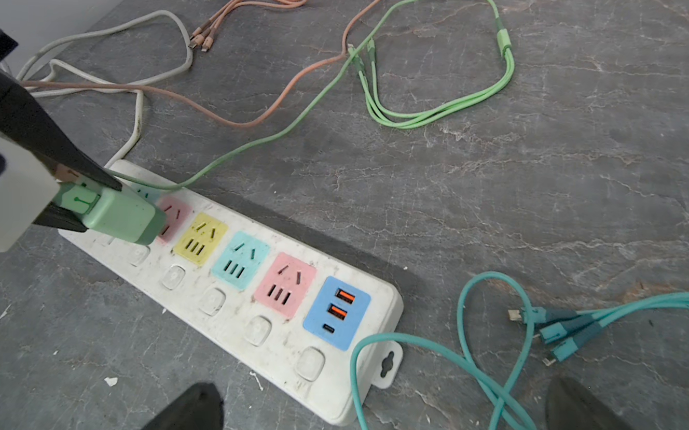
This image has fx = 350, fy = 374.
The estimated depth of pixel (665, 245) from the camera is 20.4 cm.
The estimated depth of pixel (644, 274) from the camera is 20.1 cm.
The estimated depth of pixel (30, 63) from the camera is 54.4 cm.
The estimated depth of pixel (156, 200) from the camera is 31.3 cm.
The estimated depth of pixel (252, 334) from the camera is 22.9 cm.
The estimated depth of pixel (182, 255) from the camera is 27.7 cm.
